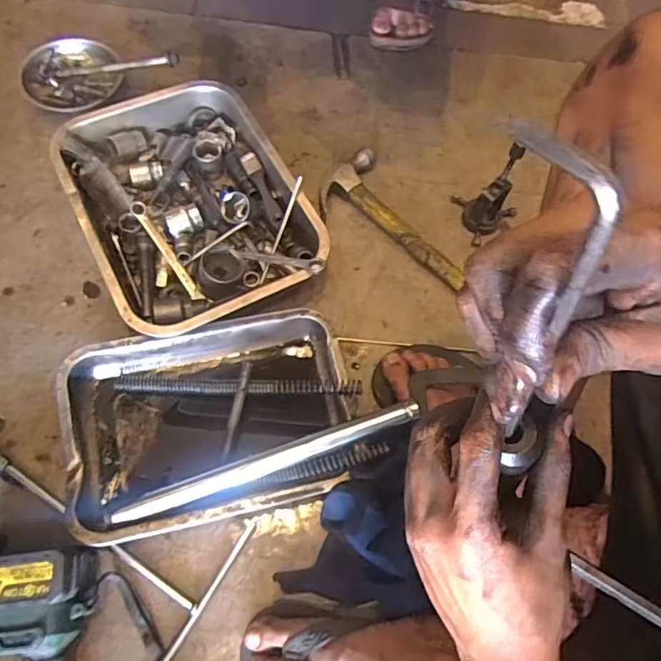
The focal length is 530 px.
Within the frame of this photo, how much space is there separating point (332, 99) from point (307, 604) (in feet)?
2.45

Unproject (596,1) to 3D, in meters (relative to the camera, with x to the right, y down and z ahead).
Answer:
(0.533, -0.661, 1.065)

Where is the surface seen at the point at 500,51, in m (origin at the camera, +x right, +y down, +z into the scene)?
(0.312, -0.511, 0.972)

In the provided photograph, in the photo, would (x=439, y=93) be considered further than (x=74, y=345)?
Yes

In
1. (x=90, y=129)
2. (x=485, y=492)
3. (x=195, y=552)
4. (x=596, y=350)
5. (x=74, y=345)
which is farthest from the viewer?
(x=90, y=129)

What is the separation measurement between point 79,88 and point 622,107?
0.75m

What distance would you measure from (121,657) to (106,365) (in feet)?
0.99

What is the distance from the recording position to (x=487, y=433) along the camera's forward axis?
235 mm

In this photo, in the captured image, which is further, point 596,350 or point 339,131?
point 339,131

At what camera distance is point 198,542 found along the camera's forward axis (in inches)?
22.37

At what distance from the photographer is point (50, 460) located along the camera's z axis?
0.59 m

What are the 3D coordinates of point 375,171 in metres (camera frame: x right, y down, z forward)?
(0.068, -0.240, 0.804)

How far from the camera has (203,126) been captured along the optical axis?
804 millimetres

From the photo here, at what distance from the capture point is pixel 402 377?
622 millimetres

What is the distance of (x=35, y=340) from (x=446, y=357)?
510mm

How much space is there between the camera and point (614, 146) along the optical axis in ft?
1.27

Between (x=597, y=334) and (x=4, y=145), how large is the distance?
0.89 metres

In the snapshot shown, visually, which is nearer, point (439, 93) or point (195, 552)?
point (195, 552)

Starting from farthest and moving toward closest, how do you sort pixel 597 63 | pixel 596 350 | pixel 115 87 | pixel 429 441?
pixel 115 87, pixel 597 63, pixel 429 441, pixel 596 350

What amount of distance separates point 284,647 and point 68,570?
210mm

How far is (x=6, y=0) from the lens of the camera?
94.0cm

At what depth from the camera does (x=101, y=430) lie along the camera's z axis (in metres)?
0.60

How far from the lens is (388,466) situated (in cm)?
54.7
